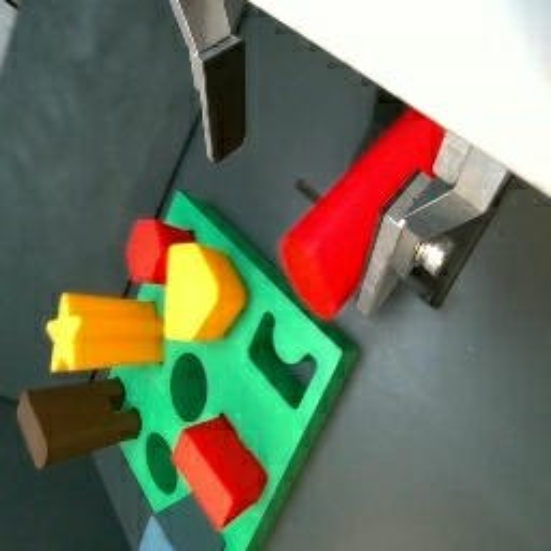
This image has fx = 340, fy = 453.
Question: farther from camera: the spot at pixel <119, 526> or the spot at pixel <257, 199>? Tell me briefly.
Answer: Looks like the spot at pixel <119, 526>.

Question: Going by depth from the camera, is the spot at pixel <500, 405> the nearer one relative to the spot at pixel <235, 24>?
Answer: yes

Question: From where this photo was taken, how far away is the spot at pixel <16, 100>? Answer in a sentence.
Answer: That's 39.1 cm.

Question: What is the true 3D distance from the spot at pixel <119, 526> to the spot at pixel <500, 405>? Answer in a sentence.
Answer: I'd say 46.3 cm.

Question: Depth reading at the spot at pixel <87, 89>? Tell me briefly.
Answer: Around 39.9 cm.

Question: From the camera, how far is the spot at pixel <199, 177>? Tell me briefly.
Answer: Roughly 42.9 cm.

